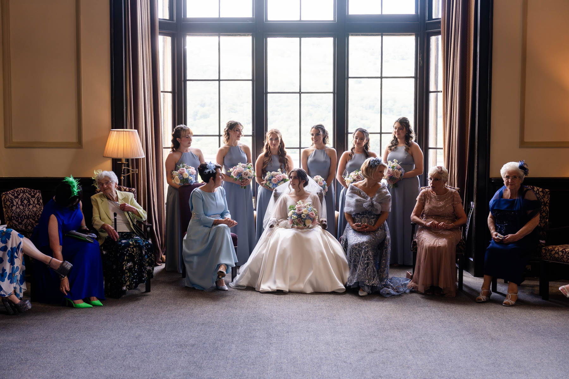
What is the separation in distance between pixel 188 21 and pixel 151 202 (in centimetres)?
266

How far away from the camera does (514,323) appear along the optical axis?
13.0ft

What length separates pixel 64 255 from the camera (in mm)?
4496

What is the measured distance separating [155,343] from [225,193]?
2.52m

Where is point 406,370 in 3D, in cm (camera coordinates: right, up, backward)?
(79, -117, -309)

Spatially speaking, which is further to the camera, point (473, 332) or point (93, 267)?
point (93, 267)

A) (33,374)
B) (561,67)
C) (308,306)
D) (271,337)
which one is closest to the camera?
(33,374)

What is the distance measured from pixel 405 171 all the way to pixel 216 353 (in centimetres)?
365

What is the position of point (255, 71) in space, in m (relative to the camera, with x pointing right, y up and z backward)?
(-0.41, 1.69, -6.81)

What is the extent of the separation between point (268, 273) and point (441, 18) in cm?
417

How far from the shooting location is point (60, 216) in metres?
4.52

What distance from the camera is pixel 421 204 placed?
521 centimetres

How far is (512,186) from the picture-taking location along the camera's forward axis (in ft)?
15.5

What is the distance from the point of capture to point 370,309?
4.38 metres

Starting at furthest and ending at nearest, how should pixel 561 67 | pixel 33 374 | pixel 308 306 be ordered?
1. pixel 561 67
2. pixel 308 306
3. pixel 33 374

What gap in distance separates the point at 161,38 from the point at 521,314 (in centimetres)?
559

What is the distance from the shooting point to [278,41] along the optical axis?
270 inches

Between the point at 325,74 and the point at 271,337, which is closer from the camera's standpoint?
the point at 271,337

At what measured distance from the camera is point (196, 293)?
488 centimetres

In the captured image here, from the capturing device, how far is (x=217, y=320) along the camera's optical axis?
406 cm

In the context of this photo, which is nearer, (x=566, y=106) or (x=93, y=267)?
(x=93, y=267)

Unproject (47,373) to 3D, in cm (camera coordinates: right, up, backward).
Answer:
(-152, -118, -305)

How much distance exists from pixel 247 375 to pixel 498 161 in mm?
4039
